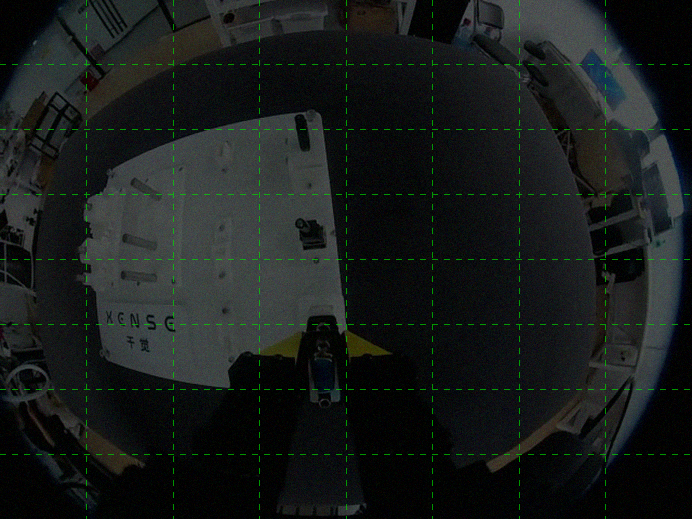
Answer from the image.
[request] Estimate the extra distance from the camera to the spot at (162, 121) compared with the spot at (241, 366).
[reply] 13.5 cm
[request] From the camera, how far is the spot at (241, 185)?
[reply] 18.5 cm
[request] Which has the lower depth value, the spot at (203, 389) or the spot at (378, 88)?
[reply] the spot at (203, 389)
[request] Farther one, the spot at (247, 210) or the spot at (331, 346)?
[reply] the spot at (247, 210)
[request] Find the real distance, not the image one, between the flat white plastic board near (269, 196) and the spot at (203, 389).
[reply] 18.9 cm
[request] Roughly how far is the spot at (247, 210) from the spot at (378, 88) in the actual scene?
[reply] 20.8 cm
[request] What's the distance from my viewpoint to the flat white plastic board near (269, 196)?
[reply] 18.3 cm
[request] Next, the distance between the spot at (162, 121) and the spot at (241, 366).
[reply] 32.4 cm
